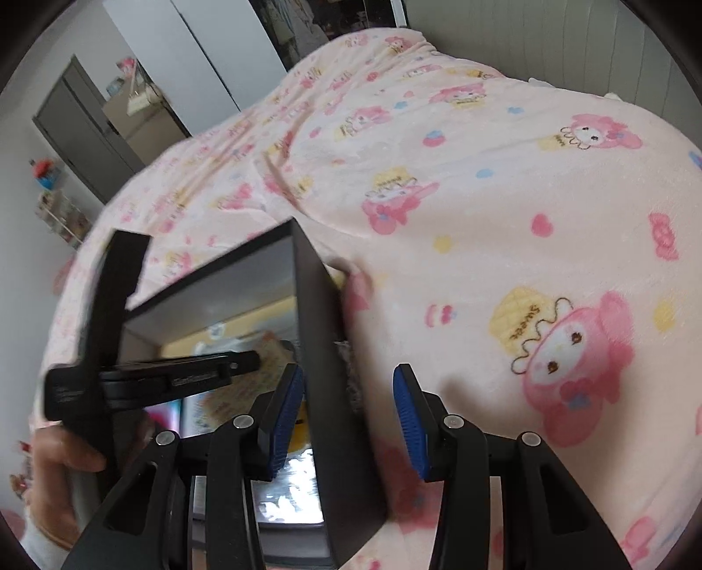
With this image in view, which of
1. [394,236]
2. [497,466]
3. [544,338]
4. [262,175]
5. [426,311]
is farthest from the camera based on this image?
[262,175]

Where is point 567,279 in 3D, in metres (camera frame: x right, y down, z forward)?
(0.130, -0.013, 0.122)

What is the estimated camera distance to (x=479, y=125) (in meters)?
0.23

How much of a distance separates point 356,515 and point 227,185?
57.2 cm

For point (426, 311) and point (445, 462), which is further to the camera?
point (426, 311)

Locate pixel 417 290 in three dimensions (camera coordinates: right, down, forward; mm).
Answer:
(56, -8, 216)

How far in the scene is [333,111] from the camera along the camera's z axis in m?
0.43

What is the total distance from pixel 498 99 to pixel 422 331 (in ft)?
1.01

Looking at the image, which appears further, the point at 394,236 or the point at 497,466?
the point at 394,236

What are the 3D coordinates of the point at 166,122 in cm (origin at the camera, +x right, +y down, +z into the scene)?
(-123.2, -120.9, 122.8)

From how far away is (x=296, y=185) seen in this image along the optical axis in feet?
1.23

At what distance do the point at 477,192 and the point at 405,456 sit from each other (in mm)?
208

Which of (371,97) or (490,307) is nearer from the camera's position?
(490,307)

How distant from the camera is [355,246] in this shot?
27.6 centimetres

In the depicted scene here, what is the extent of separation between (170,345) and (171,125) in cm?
185.0

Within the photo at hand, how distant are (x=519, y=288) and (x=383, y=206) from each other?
16.0 cm

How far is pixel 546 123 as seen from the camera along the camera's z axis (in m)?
0.17

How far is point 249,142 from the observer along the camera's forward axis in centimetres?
58.5

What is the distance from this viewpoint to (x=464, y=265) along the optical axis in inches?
7.50

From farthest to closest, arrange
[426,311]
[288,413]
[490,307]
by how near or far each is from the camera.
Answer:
1. [426,311]
2. [490,307]
3. [288,413]

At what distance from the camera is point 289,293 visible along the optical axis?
10.89 inches

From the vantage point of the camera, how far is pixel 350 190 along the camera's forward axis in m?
0.30

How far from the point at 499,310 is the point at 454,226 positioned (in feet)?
0.27
